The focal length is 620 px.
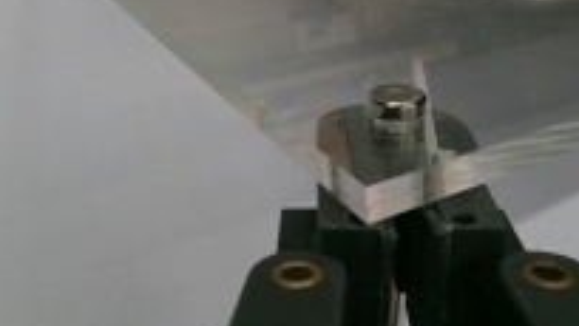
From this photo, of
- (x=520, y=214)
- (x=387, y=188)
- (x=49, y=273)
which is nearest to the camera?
(x=387, y=188)

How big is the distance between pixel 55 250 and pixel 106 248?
1.3 cm

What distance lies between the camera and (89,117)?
7.77 inches

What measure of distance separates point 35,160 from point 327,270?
0.446 ft

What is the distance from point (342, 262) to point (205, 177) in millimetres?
111

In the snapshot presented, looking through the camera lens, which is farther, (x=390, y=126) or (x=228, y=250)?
(x=228, y=250)

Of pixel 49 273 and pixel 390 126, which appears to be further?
pixel 49 273

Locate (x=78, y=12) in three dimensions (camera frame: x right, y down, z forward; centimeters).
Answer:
(-7.8, -5.6, 23.1)

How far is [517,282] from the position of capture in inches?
2.77

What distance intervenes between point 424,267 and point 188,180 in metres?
0.11

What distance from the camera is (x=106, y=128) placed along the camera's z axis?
195mm

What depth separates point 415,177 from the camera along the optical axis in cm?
8.4

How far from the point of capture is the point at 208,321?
0.518 ft

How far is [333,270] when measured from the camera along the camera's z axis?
0.07 meters

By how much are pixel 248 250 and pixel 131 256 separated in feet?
0.10

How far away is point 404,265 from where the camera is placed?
0.299 ft

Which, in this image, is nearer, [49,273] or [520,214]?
[49,273]

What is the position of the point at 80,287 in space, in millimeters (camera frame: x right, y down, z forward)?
(-53, 32, 160)

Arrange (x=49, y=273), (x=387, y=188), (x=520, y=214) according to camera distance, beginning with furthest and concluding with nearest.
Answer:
1. (x=520, y=214)
2. (x=49, y=273)
3. (x=387, y=188)

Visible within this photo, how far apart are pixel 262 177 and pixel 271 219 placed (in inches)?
0.62

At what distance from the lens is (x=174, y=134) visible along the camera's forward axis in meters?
0.20

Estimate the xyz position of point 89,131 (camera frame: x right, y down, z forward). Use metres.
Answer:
(-0.061, -0.010, 0.193)

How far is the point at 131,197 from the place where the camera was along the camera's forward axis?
0.18 m
